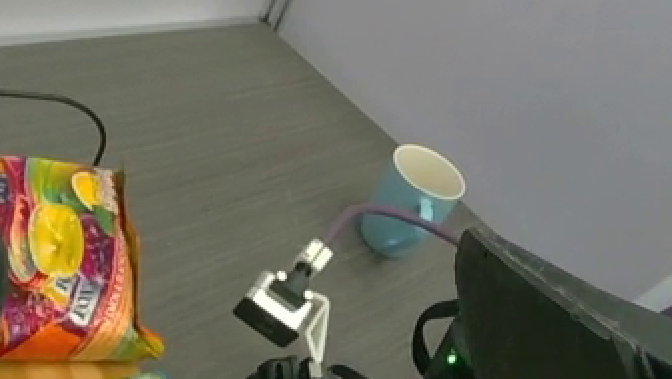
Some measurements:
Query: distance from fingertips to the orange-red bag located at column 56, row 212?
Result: approximately 29.8 cm
